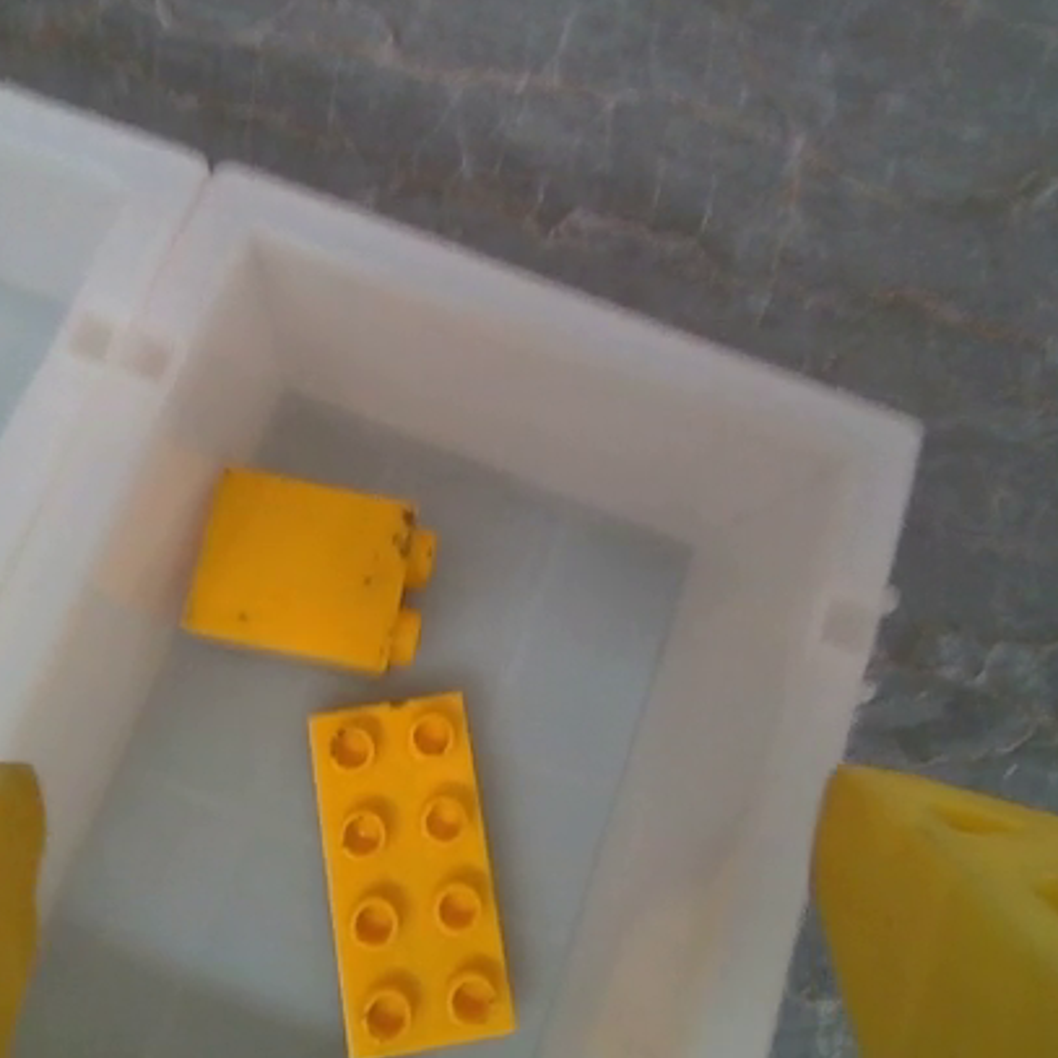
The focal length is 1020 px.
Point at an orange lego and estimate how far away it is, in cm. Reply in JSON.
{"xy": [406, 856], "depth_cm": 19.8}
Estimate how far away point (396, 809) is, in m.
0.201
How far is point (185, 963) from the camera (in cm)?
19.9
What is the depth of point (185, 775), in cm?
20.9
